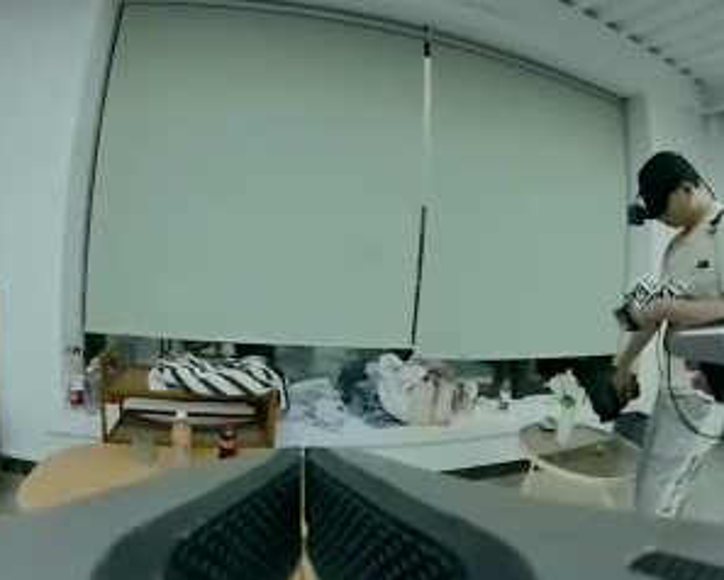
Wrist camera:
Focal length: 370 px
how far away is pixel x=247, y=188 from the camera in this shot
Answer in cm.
roughly 171.6 centimetres
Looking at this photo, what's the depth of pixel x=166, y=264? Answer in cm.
roughly 163.0 centimetres
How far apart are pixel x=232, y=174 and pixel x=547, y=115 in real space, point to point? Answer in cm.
roughly 205.9 centimetres
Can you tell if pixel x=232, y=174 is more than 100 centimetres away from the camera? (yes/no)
yes
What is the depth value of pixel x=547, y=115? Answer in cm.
roughly 225.2 centimetres
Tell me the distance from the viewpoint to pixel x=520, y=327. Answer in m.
roughly 2.291 metres
